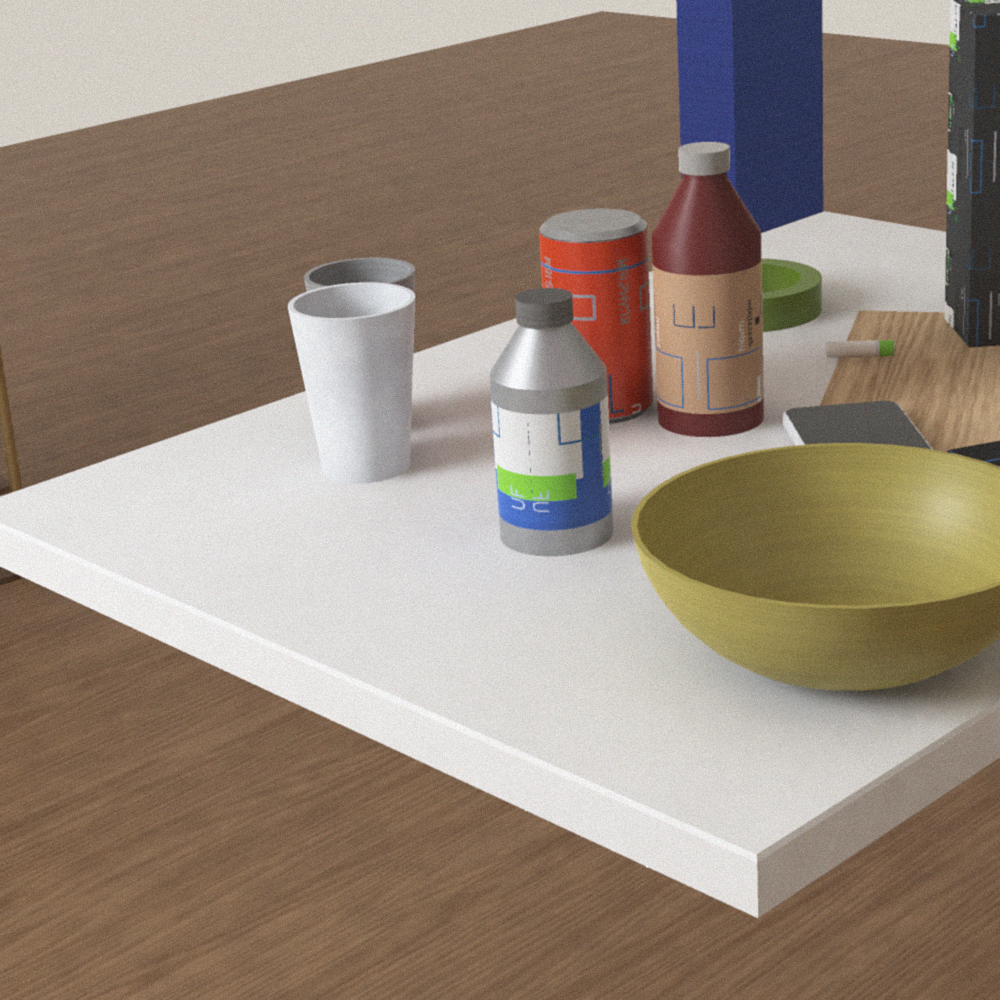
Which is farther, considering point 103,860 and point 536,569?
point 103,860

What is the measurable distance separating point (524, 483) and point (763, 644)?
0.768 feet

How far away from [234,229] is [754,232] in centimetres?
375.8

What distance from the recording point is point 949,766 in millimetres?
929

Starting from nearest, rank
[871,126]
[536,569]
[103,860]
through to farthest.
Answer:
1. [536,569]
2. [103,860]
3. [871,126]

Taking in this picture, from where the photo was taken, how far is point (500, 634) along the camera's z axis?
1.045 meters

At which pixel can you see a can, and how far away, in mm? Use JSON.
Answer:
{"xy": [606, 296], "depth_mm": 1281}

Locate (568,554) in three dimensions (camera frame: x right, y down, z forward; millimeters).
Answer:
(36, 29, 1130)

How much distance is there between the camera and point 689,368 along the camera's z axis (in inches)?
50.00

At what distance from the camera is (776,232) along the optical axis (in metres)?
1.710

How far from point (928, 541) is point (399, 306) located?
1.197ft

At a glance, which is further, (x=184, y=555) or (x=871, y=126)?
(x=871, y=126)

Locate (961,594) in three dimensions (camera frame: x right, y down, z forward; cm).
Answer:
(19.5, 4.0, 89.7)

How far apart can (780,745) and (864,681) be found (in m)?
0.047

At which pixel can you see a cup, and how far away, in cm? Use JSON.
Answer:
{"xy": [358, 376], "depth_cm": 121.4}

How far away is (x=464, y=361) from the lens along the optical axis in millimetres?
1449

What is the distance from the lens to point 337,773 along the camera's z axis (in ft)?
8.146

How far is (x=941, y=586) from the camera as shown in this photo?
40.67 inches

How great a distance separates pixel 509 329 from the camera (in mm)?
1510
